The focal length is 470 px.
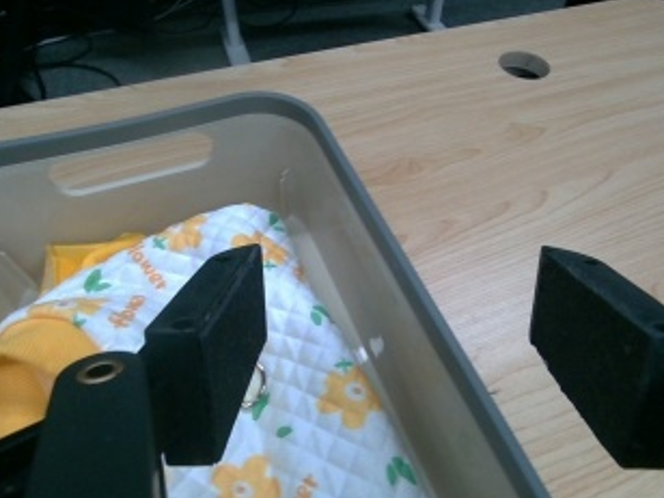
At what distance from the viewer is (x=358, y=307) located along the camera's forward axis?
9.78 inches

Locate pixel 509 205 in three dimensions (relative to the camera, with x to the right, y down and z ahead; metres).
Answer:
(0.127, -0.031, 0.329)

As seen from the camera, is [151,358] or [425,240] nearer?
[151,358]

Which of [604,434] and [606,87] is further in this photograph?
[606,87]

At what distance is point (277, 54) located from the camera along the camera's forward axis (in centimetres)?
164.9

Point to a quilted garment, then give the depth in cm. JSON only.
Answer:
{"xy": [324, 391], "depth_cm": 21.0}

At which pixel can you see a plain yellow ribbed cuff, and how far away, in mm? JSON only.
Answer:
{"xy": [14, 371], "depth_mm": 205}

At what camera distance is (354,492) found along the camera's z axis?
0.186 meters

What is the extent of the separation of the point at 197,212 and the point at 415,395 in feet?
0.563

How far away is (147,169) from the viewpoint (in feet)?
0.886

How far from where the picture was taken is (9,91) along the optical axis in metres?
1.316

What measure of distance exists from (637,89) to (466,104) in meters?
0.170

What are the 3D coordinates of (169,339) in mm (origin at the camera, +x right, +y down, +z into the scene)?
(-24, 13, 71)

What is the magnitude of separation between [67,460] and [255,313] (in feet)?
0.149

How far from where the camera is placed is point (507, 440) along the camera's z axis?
0.477 ft

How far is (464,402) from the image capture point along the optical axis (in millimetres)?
162

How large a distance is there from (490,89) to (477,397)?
339 millimetres

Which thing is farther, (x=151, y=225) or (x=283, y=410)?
(x=151, y=225)

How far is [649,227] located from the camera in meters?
0.317

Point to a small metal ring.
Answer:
[257,386]
